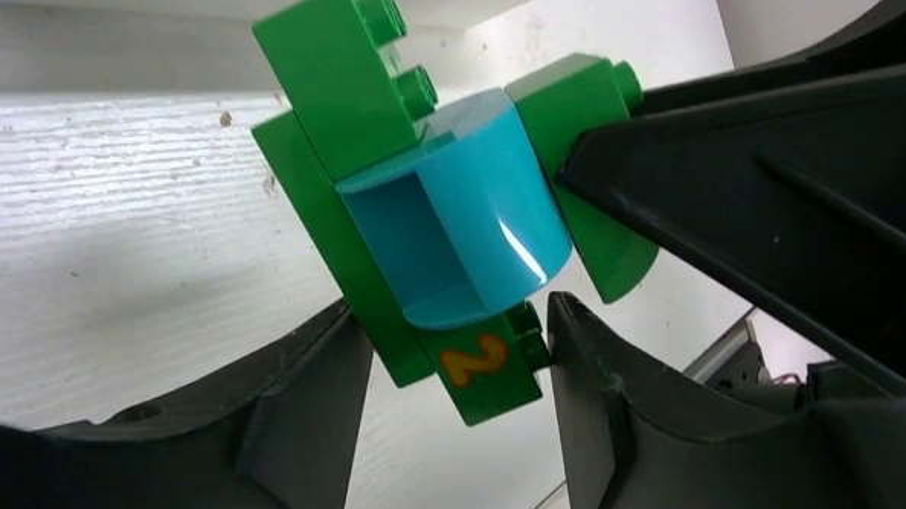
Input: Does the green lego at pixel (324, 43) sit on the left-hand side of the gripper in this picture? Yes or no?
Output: Yes.
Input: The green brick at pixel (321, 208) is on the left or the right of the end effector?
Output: Left.
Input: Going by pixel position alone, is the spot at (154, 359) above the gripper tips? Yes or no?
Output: No.
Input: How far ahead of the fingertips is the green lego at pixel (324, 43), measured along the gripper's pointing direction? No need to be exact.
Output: 1 cm.
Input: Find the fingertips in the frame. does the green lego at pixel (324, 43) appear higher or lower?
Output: Higher.
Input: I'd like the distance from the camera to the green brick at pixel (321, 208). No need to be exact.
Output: 12 cm.
